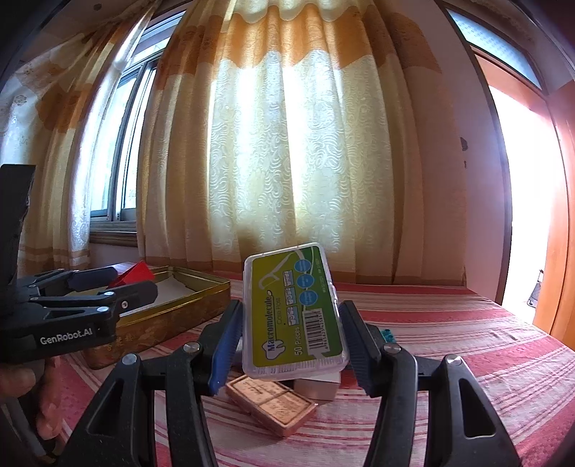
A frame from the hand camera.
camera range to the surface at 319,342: 9.4 centimeters.
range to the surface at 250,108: 56.5 centimeters.
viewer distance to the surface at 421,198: 49.6 centimeters.
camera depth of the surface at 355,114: 52.9 centimeters.
